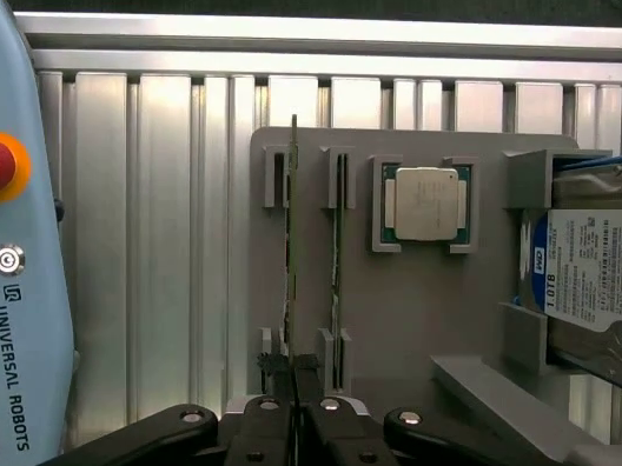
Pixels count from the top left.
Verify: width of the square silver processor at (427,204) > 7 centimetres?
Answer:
nope
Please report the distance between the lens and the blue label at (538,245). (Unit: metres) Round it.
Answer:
Looks like 0.27 metres.
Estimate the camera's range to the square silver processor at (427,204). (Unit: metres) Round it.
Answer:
Looks like 0.27 metres.
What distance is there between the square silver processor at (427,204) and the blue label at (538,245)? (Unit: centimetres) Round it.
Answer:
Best guess: 7 centimetres.
